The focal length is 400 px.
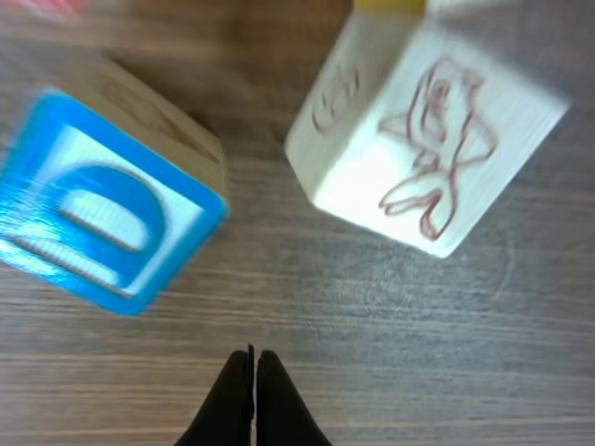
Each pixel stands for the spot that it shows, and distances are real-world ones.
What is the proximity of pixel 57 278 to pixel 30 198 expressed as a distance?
14 millimetres

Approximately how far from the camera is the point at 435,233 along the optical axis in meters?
0.072

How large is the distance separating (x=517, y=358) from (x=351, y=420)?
61mm

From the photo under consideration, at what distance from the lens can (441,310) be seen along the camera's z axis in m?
0.127

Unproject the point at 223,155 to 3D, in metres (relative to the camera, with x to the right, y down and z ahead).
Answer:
(-0.017, -0.015, 0.089)

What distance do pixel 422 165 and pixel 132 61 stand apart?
0.188 ft

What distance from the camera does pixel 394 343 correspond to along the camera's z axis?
13.0 cm

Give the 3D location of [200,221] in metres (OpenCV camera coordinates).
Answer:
(-0.015, 0.000, 0.062)

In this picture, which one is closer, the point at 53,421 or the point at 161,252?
the point at 161,252

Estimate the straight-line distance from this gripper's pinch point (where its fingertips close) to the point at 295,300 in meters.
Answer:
0.025

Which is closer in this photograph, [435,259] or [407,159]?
[407,159]

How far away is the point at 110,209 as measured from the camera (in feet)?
0.190

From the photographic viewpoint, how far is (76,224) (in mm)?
58

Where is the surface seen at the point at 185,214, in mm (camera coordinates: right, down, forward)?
(-18, -1, 61)

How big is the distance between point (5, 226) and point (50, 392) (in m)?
0.084

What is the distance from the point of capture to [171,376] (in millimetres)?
120

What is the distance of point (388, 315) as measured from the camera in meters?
0.123

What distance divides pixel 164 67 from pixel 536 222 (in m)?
0.103

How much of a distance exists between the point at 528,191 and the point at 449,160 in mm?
57

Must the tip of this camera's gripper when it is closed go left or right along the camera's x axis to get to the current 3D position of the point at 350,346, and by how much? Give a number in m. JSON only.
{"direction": "right", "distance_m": 0.026}

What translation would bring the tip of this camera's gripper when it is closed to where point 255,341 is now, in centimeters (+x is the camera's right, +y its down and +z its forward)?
(-0.2, 0.0, 2.5)

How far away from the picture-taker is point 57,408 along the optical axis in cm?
11.8

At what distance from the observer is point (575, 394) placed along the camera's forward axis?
0.162 meters

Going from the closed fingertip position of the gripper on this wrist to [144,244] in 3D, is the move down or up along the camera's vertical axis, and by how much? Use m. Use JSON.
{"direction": "up", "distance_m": 0.031}

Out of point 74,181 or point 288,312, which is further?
point 288,312
